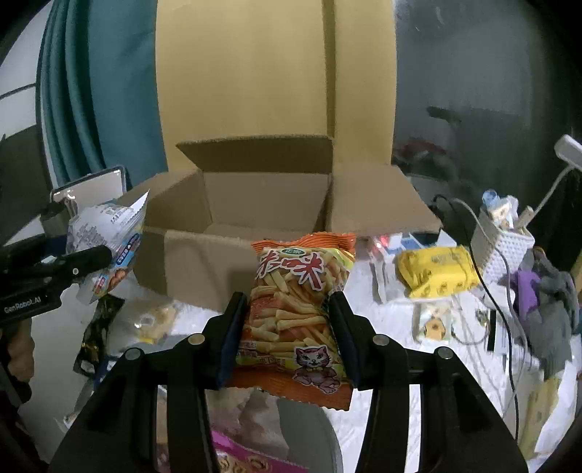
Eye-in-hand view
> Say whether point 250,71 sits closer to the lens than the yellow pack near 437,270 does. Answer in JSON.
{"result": false}
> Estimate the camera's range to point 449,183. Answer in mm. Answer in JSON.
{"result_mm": 549}
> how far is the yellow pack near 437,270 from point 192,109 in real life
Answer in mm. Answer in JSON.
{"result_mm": 483}
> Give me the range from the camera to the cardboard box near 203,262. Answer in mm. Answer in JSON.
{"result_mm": 225}
